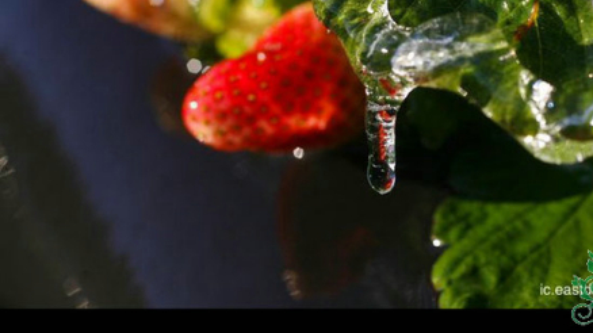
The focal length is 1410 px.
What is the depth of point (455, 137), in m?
0.240
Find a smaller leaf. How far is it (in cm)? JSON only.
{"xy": [570, 225], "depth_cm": 22.1}
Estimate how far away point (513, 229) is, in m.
0.224
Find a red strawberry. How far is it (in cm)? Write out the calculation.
Location: (279, 92)
Edge pixels: (184, 122), (351, 69)
Size in the image = √((351 - 184)² + (122 - 69)²) = 175 px
Actual size ≈ 2.9 cm
Distance = focal length · actual size / size in the image = 1410 · 2.9 / 175 = 23.4 cm
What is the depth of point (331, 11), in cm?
18.3
